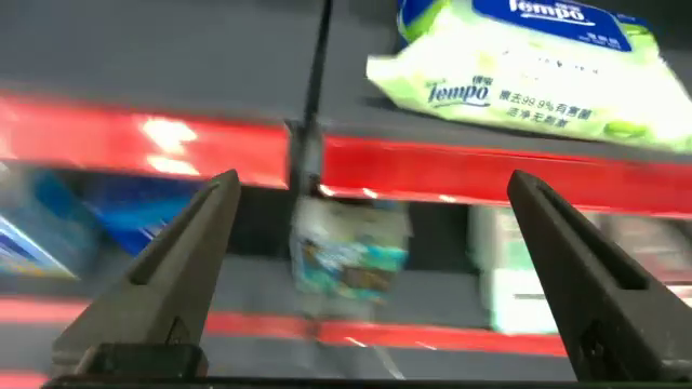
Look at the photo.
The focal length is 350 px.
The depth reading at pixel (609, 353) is 7.3cm.
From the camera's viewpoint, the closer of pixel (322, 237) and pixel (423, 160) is pixel (423, 160).
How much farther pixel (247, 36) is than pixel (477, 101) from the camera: 5.4cm.
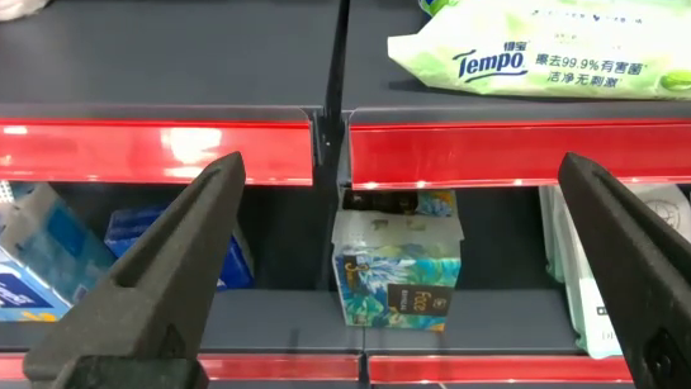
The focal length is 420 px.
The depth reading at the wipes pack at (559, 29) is 20.5cm.
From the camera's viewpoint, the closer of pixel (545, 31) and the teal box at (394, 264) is pixel (545, 31).
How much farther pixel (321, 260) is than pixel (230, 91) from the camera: 39.8cm.
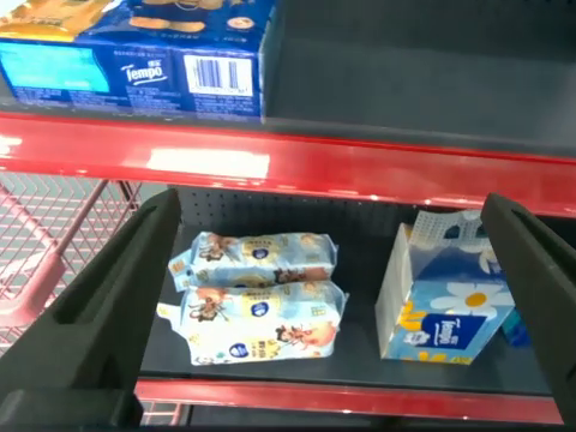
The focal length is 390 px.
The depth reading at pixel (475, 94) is 29.7cm.
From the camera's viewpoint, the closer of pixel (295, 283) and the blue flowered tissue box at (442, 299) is the blue flowered tissue box at (442, 299).
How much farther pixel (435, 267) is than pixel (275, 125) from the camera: 19.7cm.
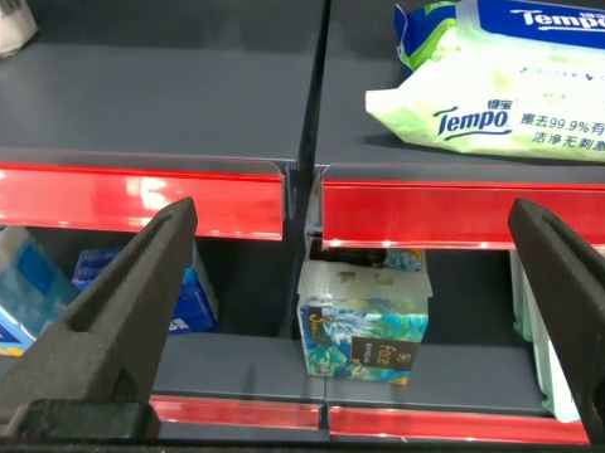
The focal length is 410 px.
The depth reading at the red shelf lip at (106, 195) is 25.0cm.
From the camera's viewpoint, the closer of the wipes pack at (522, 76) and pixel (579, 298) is pixel (579, 298).
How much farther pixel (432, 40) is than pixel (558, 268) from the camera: 13.2cm.
